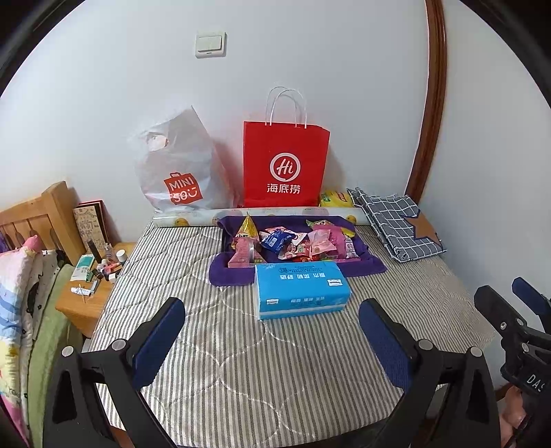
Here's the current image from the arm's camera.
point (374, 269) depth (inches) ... 17
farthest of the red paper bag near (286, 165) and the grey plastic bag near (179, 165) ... red paper bag
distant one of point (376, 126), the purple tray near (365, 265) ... point (376, 126)
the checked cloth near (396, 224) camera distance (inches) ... 23
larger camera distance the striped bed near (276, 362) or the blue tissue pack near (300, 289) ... blue tissue pack
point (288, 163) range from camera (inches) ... 22
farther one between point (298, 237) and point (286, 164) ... point (286, 164)
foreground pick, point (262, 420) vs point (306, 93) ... point (262, 420)
